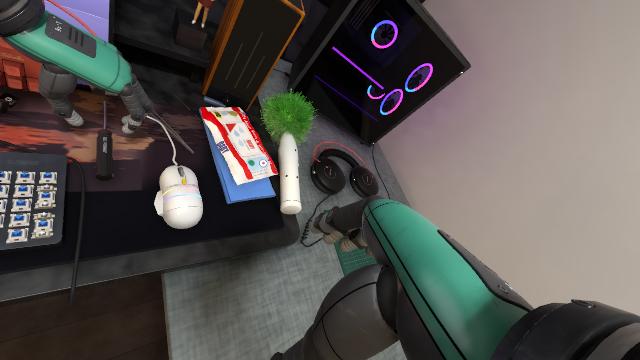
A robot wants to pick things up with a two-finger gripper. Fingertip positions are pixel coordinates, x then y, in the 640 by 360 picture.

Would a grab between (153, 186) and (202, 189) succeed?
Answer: Yes

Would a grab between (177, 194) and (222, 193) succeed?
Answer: No

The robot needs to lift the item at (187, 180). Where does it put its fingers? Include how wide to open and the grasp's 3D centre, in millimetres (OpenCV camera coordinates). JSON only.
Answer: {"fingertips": [[152, 182], [201, 181]], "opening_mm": 76, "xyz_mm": [-250, 3, 427]}

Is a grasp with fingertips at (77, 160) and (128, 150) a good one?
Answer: Yes

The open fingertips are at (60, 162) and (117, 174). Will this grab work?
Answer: No

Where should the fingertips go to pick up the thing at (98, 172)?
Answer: [[85, 135], [120, 138]]

